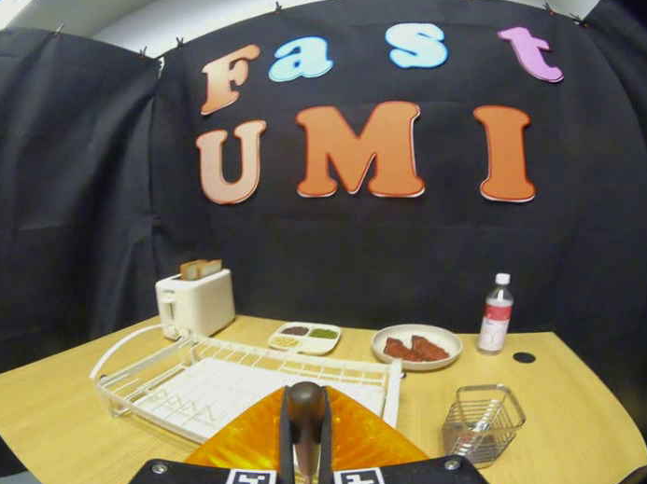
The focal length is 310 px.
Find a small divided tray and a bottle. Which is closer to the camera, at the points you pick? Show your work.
Small divided tray: at (305, 337), depth ≈ 67.9 cm
Bottle: at (496, 314), depth ≈ 52.6 cm
Comparison: 52.6 < 67.9
Closer to the camera: bottle
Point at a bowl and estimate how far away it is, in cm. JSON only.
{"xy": [416, 348], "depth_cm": 58.8}
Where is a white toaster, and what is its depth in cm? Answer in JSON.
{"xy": [195, 301], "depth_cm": 62.0}
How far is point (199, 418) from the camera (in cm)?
36.3
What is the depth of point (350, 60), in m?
0.70
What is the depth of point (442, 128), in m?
0.65
